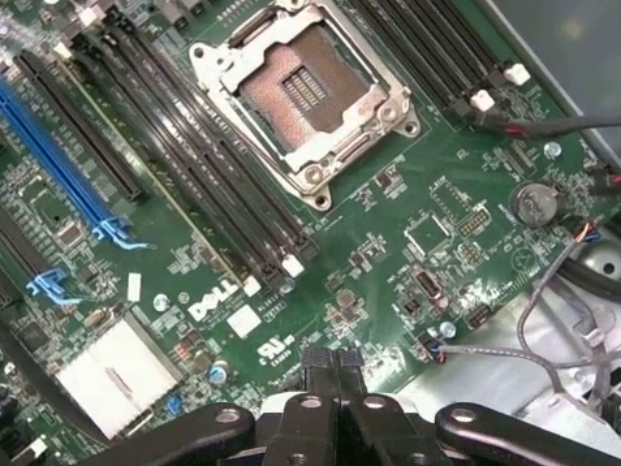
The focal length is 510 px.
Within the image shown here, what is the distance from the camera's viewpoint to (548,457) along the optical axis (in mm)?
89

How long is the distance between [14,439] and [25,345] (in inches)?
1.81

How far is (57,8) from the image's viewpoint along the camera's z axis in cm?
24.5

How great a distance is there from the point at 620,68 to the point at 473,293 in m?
0.117

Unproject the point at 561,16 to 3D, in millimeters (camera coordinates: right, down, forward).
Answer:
(102, -88, 203)

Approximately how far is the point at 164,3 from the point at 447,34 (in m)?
0.138

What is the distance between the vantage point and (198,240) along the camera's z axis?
0.832 feet

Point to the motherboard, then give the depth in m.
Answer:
(414,218), 0.251 m

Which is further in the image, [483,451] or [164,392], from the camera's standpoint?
[164,392]

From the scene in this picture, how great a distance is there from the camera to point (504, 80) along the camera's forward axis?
227mm

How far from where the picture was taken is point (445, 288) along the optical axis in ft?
0.828

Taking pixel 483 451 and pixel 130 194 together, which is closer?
pixel 483 451

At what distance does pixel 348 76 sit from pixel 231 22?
6.3cm

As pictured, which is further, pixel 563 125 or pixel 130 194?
pixel 130 194

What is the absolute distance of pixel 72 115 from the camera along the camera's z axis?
240 millimetres

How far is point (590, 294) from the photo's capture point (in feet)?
0.888

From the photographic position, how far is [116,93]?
0.248m

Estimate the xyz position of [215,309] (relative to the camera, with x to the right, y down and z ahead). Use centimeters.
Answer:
(-4.7, 3.7, 25.4)
